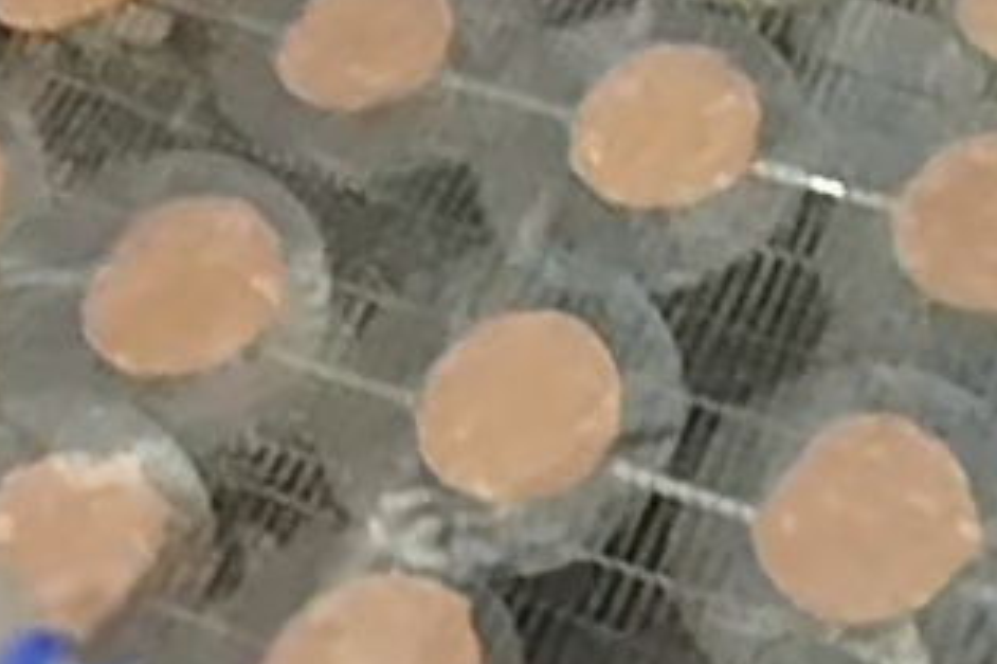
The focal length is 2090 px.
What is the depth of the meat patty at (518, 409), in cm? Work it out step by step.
Endpoints: (413, 409), (622, 409)
Physical size ≈ 7.0 cm
Size in pixels = 622 - 413 = 209 px
Distance = focal length × physical size / size in pixels = 2090 × 7.0 / 209 = 70.0 cm
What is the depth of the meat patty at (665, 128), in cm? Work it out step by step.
Endpoints: (571, 127), (762, 127)
Physical size ≈ 7.0 cm
Size in pixels = 762 - 571 = 191 px
Distance = focal length × physical size / size in pixels = 2090 × 7.0 / 191 = 76.6 cm
